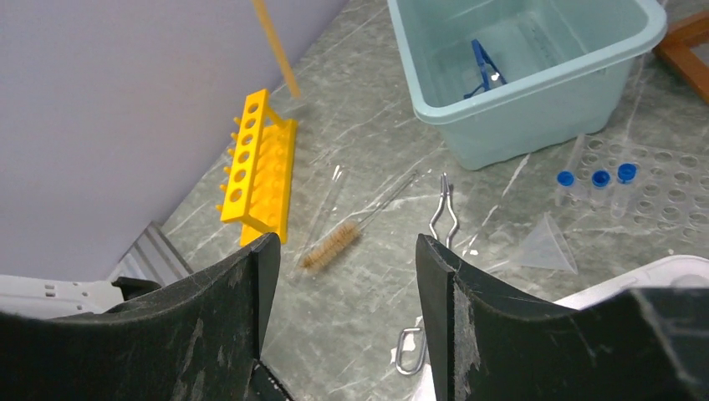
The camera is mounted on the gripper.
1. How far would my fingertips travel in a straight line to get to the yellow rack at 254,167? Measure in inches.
Approximately 15.3 in.
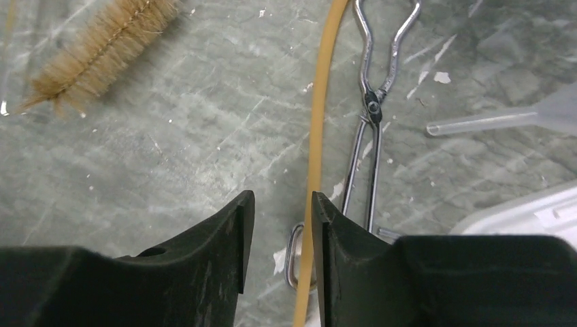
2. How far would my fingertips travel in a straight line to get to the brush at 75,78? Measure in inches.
Approximately 4.8 in.
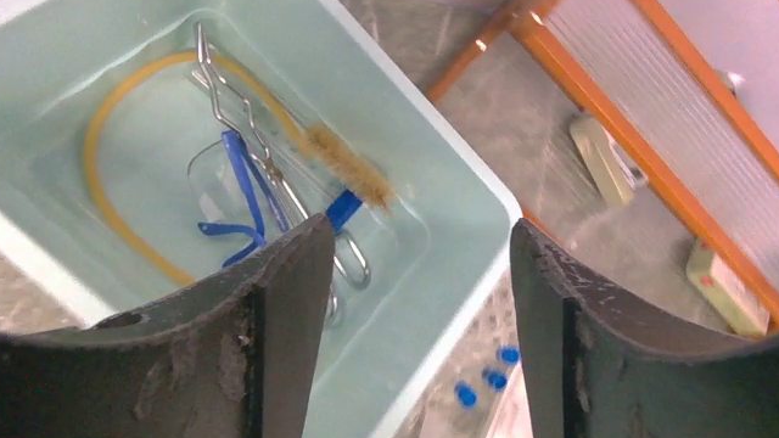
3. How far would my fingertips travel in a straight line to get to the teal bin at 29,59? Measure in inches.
Approximately 10.2 in.
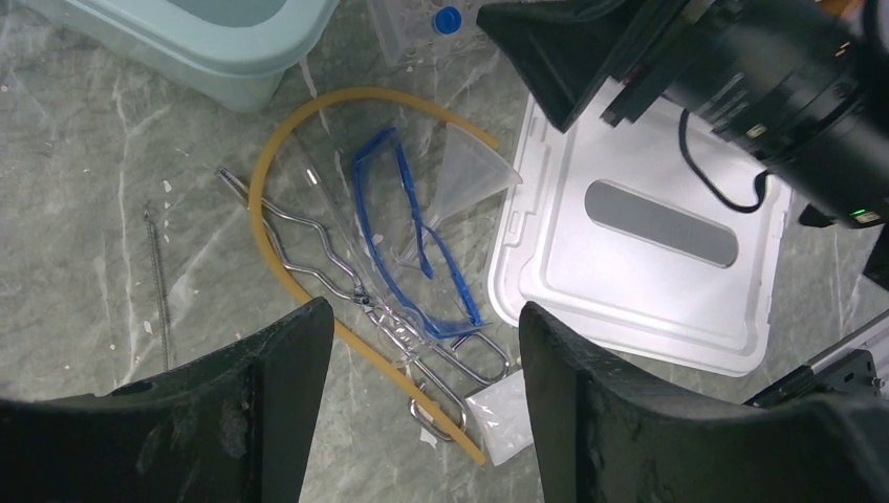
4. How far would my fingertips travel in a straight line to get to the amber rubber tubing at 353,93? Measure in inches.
Approximately 7.9 in.
